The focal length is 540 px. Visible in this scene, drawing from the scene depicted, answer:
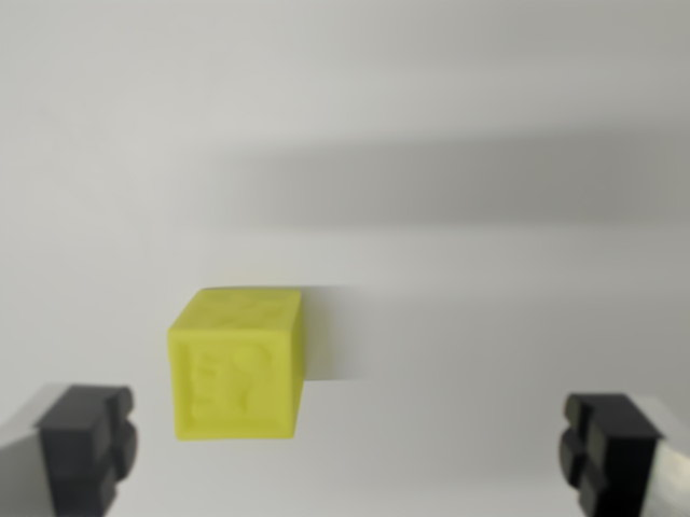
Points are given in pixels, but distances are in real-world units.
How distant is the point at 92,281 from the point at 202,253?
0.060 metres

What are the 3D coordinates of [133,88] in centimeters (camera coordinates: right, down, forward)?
(-10.5, -8.2, 26.2)

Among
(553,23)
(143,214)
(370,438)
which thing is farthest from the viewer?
(370,438)

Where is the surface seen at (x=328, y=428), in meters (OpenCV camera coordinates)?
(-0.014, 0.095, 0.308)

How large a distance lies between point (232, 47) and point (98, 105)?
0.071 meters

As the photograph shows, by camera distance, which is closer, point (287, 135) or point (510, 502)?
point (287, 135)

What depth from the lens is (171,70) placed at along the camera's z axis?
0.854 ft

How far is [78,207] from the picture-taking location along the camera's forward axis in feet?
0.907

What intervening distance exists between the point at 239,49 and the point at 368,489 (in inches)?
9.75

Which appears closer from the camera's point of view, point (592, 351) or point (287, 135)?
point (287, 135)

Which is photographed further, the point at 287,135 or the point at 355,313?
the point at 355,313

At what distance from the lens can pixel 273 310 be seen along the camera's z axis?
0.264 m

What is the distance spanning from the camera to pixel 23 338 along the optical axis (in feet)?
0.965

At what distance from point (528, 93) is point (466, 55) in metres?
0.035

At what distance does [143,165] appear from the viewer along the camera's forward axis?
27.1 centimetres

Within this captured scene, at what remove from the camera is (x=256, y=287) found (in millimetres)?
287

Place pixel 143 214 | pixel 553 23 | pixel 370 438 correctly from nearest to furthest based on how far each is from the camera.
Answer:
pixel 553 23 → pixel 143 214 → pixel 370 438

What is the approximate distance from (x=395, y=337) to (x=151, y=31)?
192 millimetres

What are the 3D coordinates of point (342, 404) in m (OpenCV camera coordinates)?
(-0.006, 0.080, 0.304)

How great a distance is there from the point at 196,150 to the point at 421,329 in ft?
0.483

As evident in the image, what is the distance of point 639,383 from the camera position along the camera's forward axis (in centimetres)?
30.0

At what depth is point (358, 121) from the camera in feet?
0.872

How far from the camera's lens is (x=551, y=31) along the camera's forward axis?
25.6 cm
